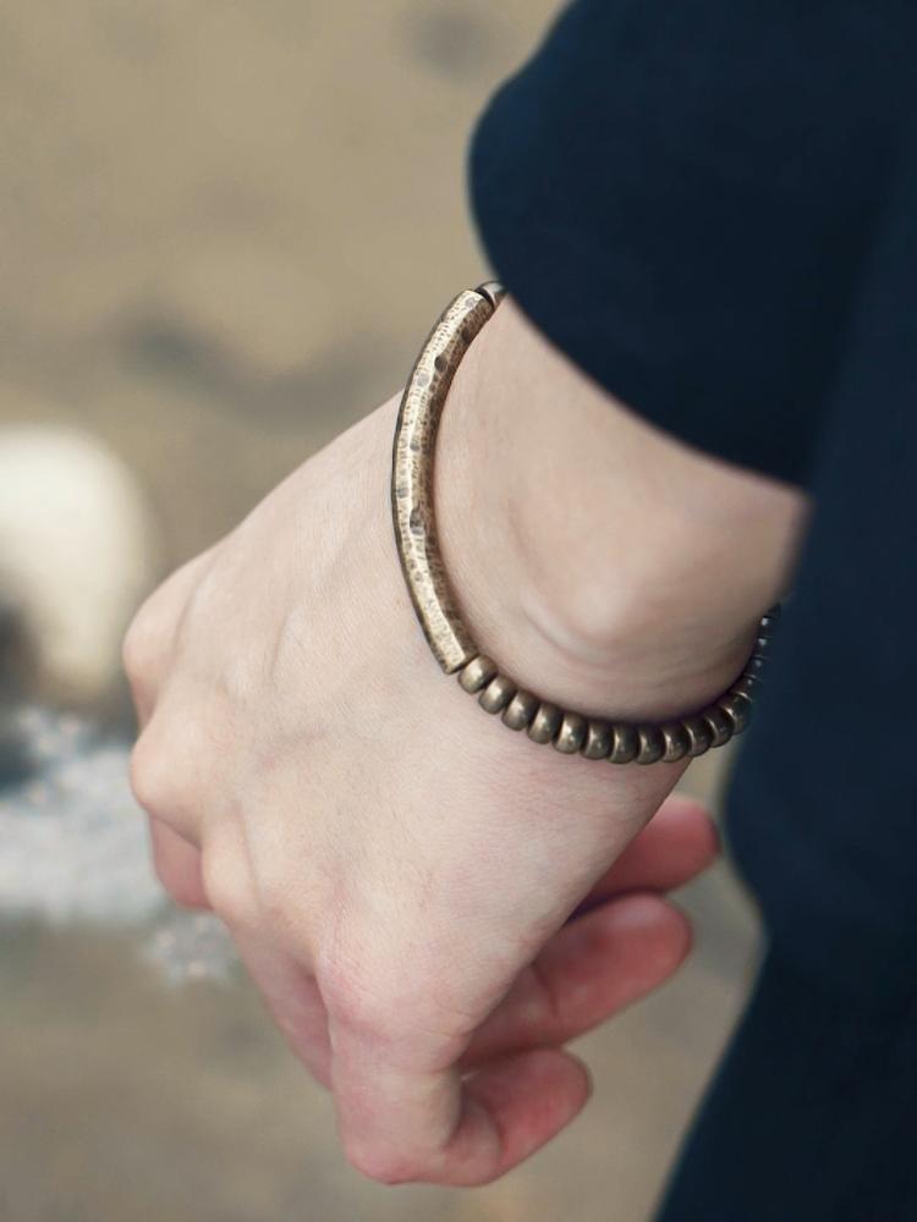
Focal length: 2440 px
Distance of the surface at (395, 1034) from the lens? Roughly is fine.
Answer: Approximately 14 inches.
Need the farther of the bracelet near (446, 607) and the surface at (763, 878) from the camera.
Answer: The farther one is the bracelet near (446, 607).
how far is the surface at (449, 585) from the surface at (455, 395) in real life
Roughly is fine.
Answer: Roughly 1 inch.
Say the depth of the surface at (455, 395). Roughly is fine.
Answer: Around 13 inches.
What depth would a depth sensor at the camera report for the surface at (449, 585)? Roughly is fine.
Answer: The surface at (449, 585) sits about 13 inches away.
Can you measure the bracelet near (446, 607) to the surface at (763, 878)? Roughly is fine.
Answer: The distance is about 3 inches.
